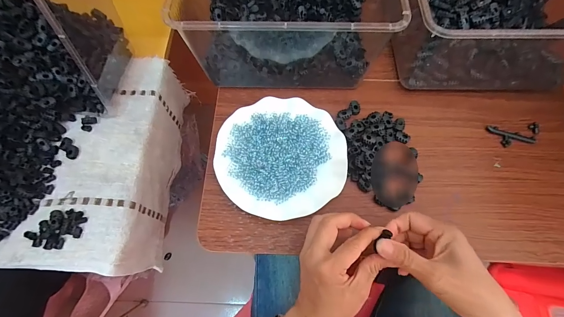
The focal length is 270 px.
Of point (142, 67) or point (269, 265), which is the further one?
point (142, 67)

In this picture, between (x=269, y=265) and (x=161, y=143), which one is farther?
(x=161, y=143)

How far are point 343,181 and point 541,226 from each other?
275 millimetres

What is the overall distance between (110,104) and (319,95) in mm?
350

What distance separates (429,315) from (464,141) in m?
0.28

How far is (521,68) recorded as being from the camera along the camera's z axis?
41.6 cm

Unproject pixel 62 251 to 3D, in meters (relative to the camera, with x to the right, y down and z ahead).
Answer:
(-0.307, 0.130, 0.377)

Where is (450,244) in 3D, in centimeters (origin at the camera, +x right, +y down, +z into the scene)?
(16.8, 8.6, 27.0)

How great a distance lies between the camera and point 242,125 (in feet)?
1.33

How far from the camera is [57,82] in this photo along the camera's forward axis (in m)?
0.42

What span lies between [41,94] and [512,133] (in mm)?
733

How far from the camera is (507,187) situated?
387mm

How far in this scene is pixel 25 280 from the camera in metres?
0.55

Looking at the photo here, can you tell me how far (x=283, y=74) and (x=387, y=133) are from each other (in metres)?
0.19

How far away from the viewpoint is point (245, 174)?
0.38 metres

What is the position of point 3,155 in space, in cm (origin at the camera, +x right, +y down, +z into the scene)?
(-41.4, -0.5, 40.2)

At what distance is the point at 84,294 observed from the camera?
0.73m

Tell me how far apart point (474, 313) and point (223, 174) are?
0.31 meters

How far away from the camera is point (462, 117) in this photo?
1.421 ft

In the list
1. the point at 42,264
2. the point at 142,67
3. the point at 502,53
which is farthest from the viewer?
the point at 142,67

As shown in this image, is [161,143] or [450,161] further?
[161,143]

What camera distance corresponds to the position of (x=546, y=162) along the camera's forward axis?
0.40 m

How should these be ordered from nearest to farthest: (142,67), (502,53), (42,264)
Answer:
(42,264) < (502,53) < (142,67)
